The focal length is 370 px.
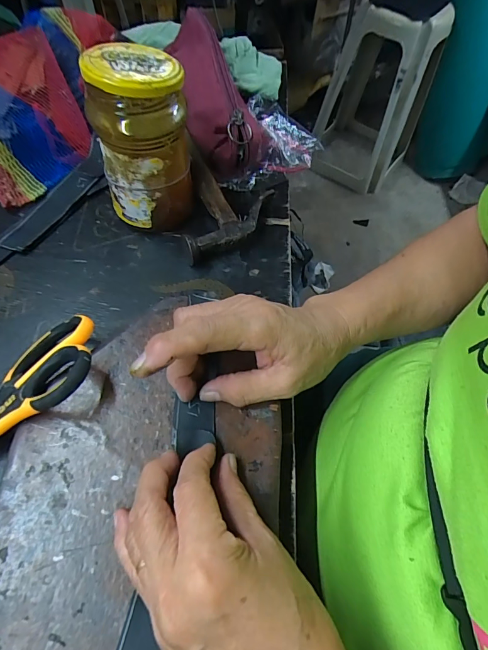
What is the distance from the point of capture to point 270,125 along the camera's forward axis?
0.417 metres

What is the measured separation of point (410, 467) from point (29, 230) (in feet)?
1.238

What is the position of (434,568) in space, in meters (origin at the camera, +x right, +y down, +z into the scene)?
(0.108, 0.138, 0.208)

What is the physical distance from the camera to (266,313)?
0.232 metres

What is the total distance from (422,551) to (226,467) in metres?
0.122

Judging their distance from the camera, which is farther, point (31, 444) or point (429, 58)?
point (429, 58)

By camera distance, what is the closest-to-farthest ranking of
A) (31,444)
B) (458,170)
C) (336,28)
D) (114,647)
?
(114,647), (31,444), (458,170), (336,28)

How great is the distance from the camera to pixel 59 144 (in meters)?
0.393

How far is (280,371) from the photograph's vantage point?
24.2 centimetres

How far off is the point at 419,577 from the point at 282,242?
0.932ft

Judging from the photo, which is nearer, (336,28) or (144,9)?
(336,28)

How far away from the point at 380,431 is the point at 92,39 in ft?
1.734

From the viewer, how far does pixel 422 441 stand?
0.242 meters

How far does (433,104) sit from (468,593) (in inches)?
59.14

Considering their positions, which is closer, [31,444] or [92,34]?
[31,444]

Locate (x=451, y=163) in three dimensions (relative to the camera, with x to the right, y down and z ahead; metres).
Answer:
(0.813, -0.635, 1.447)

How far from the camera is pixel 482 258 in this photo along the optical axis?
30.4 centimetres

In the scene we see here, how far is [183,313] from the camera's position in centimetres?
25.4

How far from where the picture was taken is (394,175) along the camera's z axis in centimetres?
149.3

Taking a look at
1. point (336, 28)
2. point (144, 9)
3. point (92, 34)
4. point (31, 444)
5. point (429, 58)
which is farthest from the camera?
point (144, 9)

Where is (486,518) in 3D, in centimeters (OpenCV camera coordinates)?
(10.6, 8.5, 16.1)

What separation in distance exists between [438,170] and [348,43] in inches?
24.19

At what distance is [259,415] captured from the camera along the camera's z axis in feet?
0.861
